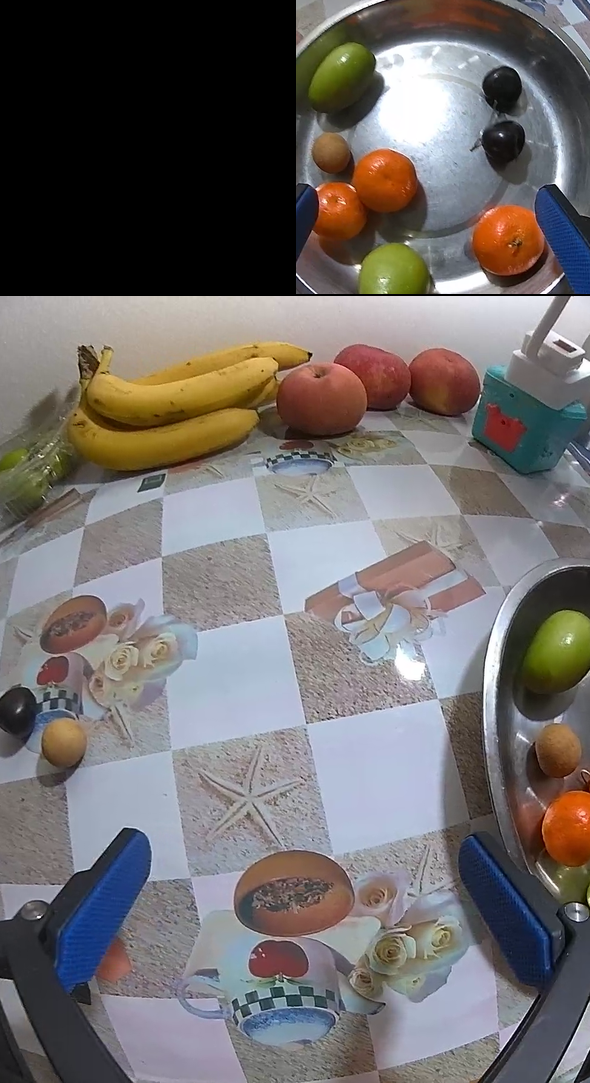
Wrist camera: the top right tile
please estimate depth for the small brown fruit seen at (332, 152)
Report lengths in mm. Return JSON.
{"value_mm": 169}
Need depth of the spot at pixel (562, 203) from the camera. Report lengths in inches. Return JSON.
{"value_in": 3.9}
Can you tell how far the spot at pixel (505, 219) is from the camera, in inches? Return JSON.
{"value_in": 5.7}
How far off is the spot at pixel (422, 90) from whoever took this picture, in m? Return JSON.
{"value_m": 0.201}
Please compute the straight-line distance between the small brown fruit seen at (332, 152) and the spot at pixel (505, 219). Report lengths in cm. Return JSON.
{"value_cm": 11.1}
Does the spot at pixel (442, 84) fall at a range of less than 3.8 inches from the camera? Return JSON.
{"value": false}
